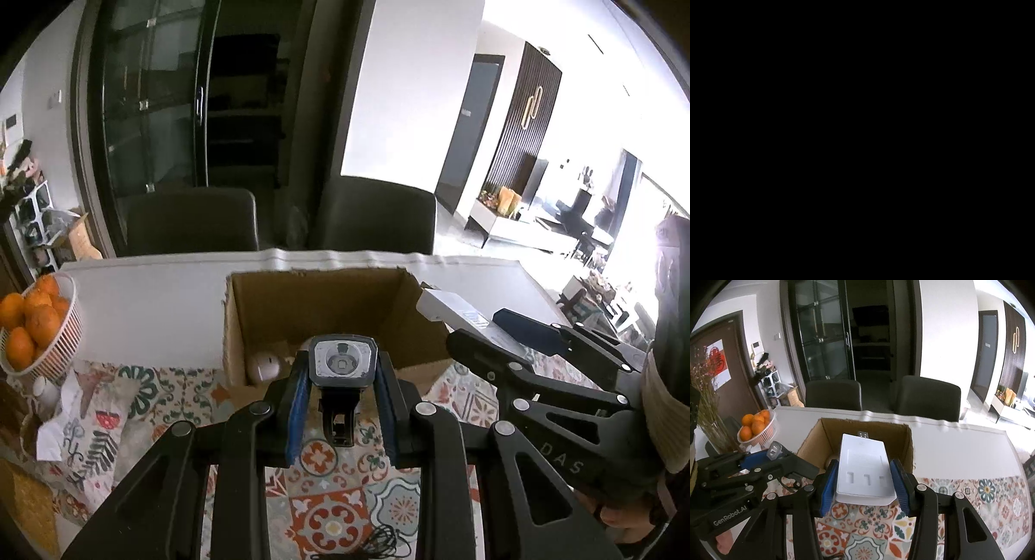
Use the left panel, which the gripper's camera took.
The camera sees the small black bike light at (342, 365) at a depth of 10.6 centimeters.
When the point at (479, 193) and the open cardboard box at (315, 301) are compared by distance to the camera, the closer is the open cardboard box at (315, 301).
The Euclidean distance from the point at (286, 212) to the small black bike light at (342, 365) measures 169.1 centimeters.
